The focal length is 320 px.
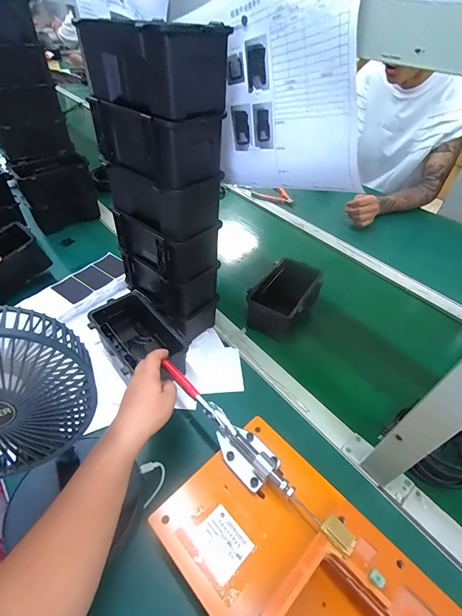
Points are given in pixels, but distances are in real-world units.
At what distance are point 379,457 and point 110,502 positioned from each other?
33.1 centimetres

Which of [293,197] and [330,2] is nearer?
[330,2]

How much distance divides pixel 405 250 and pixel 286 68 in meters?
0.740

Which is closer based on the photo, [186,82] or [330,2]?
[330,2]

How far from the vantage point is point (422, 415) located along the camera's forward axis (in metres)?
0.344

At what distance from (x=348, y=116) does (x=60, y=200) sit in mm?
771

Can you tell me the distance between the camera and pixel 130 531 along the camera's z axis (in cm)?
40.4

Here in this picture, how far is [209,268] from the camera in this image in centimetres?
52.8

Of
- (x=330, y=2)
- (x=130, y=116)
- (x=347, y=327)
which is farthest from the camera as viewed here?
(x=347, y=327)

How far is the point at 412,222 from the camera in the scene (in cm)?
100.4

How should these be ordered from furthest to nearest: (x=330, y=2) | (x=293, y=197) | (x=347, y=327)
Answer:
(x=293, y=197) > (x=347, y=327) > (x=330, y=2)

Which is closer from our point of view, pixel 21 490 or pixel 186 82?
pixel 186 82

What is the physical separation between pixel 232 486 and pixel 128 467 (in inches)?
4.76

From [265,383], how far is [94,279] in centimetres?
45.9

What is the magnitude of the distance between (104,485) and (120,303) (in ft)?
1.082

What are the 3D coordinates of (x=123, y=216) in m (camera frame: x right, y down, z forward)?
(-0.172, -0.147, 0.514)

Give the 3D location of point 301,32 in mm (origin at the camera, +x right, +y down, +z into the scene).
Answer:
(66, -258, 300)

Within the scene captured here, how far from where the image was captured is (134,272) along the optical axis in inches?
22.90

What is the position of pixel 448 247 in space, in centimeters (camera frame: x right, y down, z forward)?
(61.6, -17.2, 90.8)

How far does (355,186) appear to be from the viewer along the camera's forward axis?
335 millimetres

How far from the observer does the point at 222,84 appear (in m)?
0.370

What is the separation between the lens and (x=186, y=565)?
0.328 meters

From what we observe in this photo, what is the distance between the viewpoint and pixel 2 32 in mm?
691
